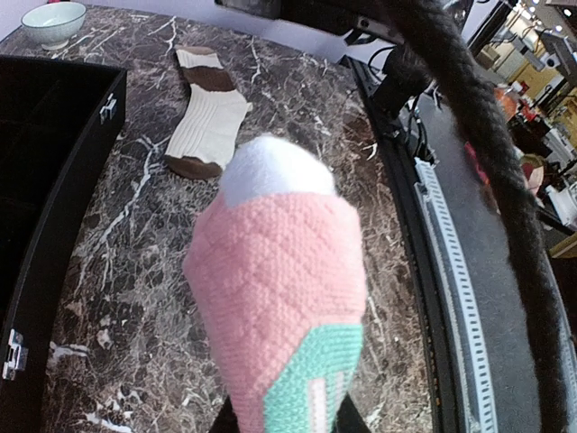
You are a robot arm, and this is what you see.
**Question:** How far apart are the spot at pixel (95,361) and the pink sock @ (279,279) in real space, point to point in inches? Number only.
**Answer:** 8.7

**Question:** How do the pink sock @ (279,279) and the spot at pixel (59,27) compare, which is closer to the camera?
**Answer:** pink sock @ (279,279)

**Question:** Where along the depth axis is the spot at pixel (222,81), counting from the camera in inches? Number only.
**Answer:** 17.0

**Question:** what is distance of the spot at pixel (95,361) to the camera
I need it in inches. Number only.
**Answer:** 7.7

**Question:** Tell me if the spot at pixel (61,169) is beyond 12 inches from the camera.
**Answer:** No

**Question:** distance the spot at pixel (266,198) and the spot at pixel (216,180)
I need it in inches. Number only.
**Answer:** 10.8

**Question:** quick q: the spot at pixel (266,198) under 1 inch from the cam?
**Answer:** No

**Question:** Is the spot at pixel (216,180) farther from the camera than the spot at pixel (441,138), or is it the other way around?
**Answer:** spot at pixel (441,138)

